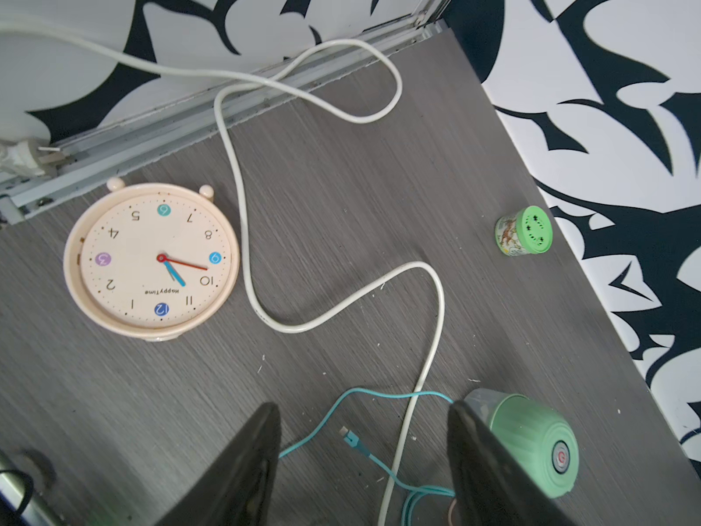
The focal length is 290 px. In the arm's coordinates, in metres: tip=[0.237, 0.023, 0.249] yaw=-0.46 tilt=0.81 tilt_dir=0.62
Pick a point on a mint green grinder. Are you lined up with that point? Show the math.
Mint green grinder: pixel (531, 447)
Spot straight below the gripper: (258, 355)
Gap right in the picture ≈ 0.254 m
Gap up in the picture ≈ -0.085 m
Picture right, in the arm's axes = (cos(yaw), sin(yaw)) = (cos(-0.46), sin(-0.46)) = (0.896, -0.444)
Picture up, in the arm's axes = (-sin(yaw), cos(yaw)) = (0.444, 0.896)
Move = gap right * picture right + gap up * picture up = 0.254 * (0.896, -0.444) + (-0.085) * (0.444, 0.896) = (0.190, -0.189) m
Goal = tip + move = (0.237, 0.023) + (0.190, -0.189) = (0.427, -0.166) m
Distance to move = sqrt(0.190^2 + (-0.189)^2) = 0.268 m
Lined up (within 0.02 m)? 0.268 >= 0.02, so no
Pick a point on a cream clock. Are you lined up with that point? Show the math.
Cream clock: pixel (151, 260)
Spot straight below the gripper: (258, 355)
Gap right in the picture ≈ -0.095 m
Gap up in the picture ≈ 0.077 m
Picture right, in the arm's axes = (cos(yaw), sin(yaw)) = (cos(-0.46), sin(-0.46)) = (0.896, -0.444)
Picture up, in the arm's axes = (-sin(yaw), cos(yaw)) = (0.444, 0.896)
Move = gap right * picture right + gap up * picture up = -0.095 * (0.896, -0.444) + 0.077 * (0.444, 0.896) = (-0.051, 0.111) m
Goal = tip + move = (0.237, 0.023) + (-0.051, 0.111) = (0.186, 0.134) m
Distance to move = sqrt((-0.051)^2 + 0.111^2) = 0.122 m
Lined up (within 0.02 m)? 0.122 >= 0.02, so no
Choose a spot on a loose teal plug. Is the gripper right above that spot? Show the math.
Loose teal plug: pixel (353, 439)
Spot straight below the gripper: (258, 355)
Gap right in the picture ≈ 0.101 m
Gap up in the picture ≈ -0.084 m
Picture right, in the arm's axes = (cos(yaw), sin(yaw)) = (cos(-0.46), sin(-0.46)) = (0.896, -0.444)
Picture up, in the arm's axes = (-sin(yaw), cos(yaw)) = (0.444, 0.896)
Move = gap right * picture right + gap up * picture up = 0.101 * (0.896, -0.444) + (-0.084) * (0.444, 0.896) = (0.053, -0.120) m
Goal = tip + move = (0.237, 0.023) + (0.053, -0.120) = (0.290, -0.097) m
Distance to move = sqrt(0.053^2 + (-0.120)^2) = 0.131 m
Lined up (within 0.02 m)? 0.131 >= 0.02, so no
